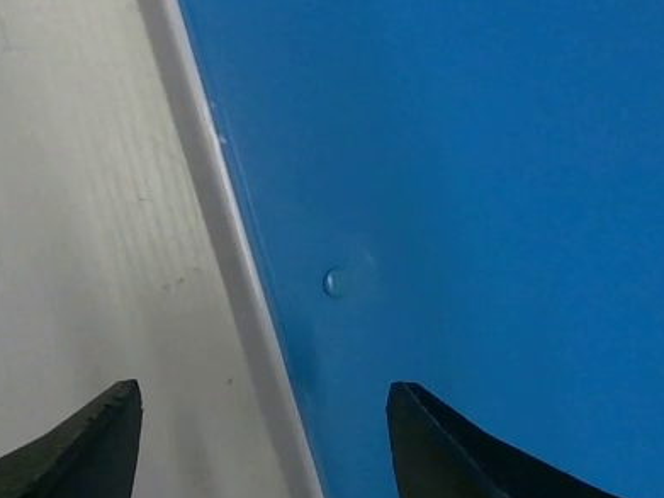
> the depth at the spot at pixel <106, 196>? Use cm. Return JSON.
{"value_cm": 18.0}
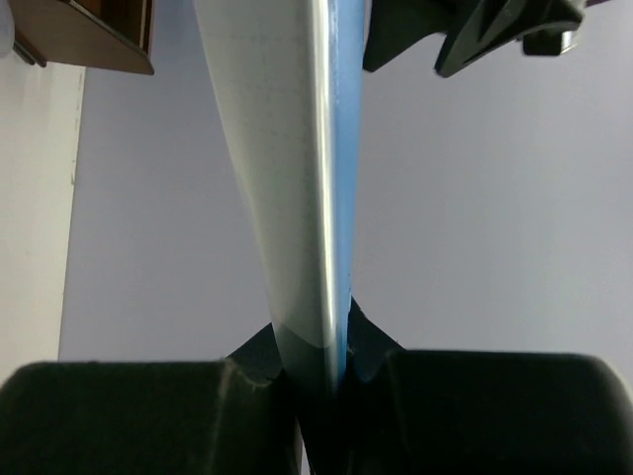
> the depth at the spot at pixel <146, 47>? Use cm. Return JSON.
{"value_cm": 46.3}
